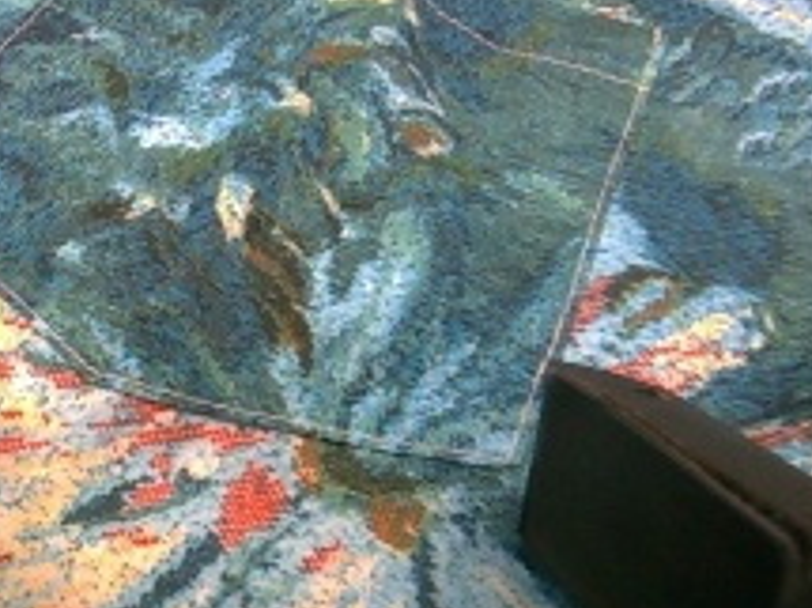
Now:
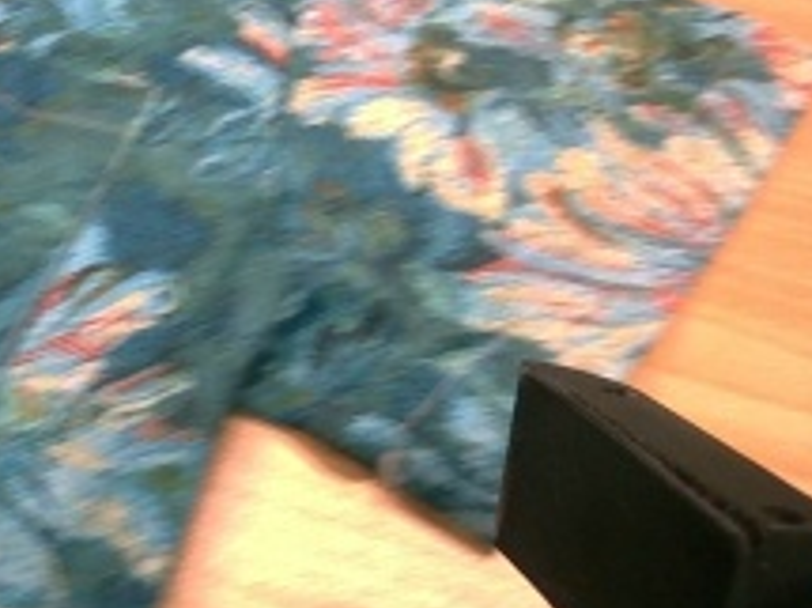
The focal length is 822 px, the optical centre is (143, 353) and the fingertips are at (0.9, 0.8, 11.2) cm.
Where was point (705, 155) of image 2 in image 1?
out of view
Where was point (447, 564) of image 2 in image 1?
out of view
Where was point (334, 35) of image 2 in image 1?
out of view
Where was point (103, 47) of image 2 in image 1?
out of view
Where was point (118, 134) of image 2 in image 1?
[629, 86]
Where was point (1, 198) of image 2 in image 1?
[476, 158]
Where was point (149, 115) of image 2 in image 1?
[658, 65]
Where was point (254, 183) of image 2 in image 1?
out of view
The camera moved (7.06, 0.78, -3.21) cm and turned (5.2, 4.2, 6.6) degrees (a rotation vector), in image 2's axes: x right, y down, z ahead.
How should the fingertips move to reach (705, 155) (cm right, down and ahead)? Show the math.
Match in image 1: out of view, so can't triangulate
Estimated depth ≈ 17.6 cm
Right of the camera ≈ 12.2 cm
Down from the camera ≈ -4.3 cm
Offset = (right, down, depth) − fingertips = (12.2, -4.3, 17.6) − (0.9, 0.8, 11.2) = (11.3, -5.1, 6.4) cm
If I closed now, would that point be between the fingertips? no
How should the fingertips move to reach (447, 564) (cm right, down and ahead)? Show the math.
Match in image 1: out of view, so can't triangulate
Estimated depth ≈ 12.7 cm
Right of the camera = (x − centre x) × depth ÷ focal length = (447 − 143) × 12.7 ÷ 822 = 4.7 cm
Down from the camera = (y − centre y) × depth ÷ focal length = (564 − 353) × 12.7 ÷ 822 = 3.3 cm
Offset = (right, down, depth) − fingertips = (4.7, 3.3, 12.7) − (0.9, 0.8, 11.2) = (3.8, 2.5, 1.5) cm
If I closed now, would that point be between the fingertips? no
